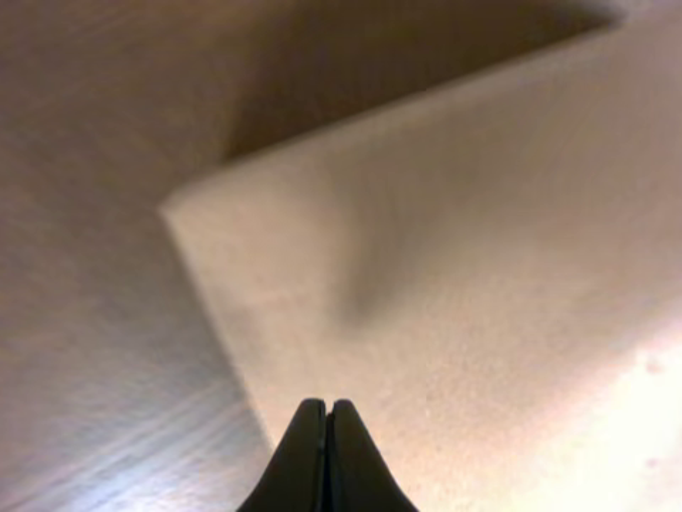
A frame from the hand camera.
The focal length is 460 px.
Question: If you measured straight from the spot at (209, 32) to the spot at (40, 279) with a ruler, what would you get? (Unit: m) Tell me briefly.
Answer: The distance of the spot at (209, 32) from the spot at (40, 279) is about 0.130 m.

Question: how far away is the spot at (47, 462) from the camera in this shot
(Unit: m) Tell me briefly.
Answer: The spot at (47, 462) is at a depth of 0.223 m.

Question: Quick sanity check: the spot at (58, 243) more than 0.09 m out from the camera? Yes or no?
Answer: yes

Question: Please report the distance between the lens and the spot at (40, 279). (Unit: m) Tell me briefly.
Answer: From where the picture was taken, the spot at (40, 279) is about 0.202 m away.

